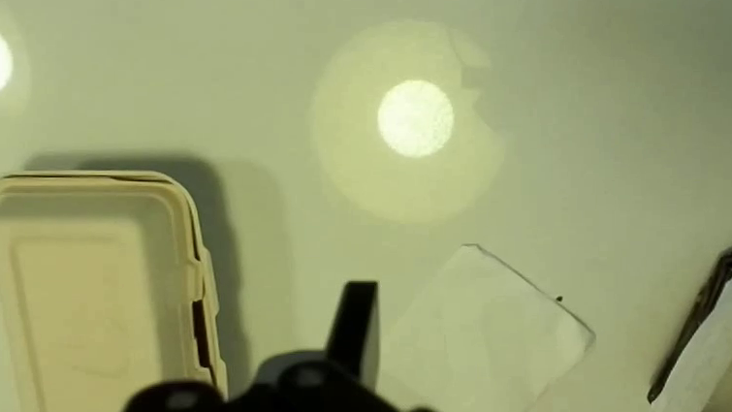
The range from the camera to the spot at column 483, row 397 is 0.537 meters.
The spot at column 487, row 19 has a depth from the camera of 0.466 meters.
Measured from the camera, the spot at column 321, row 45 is 0.492 meters away.
